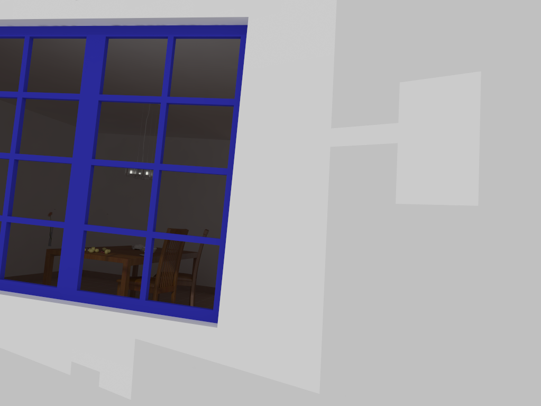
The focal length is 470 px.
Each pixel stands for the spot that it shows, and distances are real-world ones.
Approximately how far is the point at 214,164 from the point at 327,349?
19.5ft

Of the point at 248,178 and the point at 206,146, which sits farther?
the point at 206,146

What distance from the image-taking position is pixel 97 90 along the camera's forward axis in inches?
95.6

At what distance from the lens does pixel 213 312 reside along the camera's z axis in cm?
221

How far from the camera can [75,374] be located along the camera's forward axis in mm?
2256

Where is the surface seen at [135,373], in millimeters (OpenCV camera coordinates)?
(-628, 793, 2185)

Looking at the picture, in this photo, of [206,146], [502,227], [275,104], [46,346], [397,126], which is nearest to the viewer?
[502,227]

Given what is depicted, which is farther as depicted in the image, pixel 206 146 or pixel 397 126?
pixel 206 146

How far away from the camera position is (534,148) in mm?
1859

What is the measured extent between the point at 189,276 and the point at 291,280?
3.62 m

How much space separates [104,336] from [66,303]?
0.27 meters

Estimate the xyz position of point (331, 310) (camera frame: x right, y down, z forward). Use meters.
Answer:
(0.26, 0.46, 2.00)

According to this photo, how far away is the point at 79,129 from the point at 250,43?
39.7 inches

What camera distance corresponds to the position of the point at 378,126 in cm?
201

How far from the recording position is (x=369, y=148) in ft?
6.58

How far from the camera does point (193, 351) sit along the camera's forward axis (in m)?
2.13

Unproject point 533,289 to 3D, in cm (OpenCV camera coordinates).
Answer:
(103, 34, 183)

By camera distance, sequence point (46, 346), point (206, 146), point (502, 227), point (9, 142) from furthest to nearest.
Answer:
point (206, 146) > point (9, 142) > point (46, 346) > point (502, 227)

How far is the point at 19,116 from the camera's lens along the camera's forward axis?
253 cm

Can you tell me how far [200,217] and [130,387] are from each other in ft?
18.3

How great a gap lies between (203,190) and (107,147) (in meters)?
1.95

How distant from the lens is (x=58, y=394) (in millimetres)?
2269
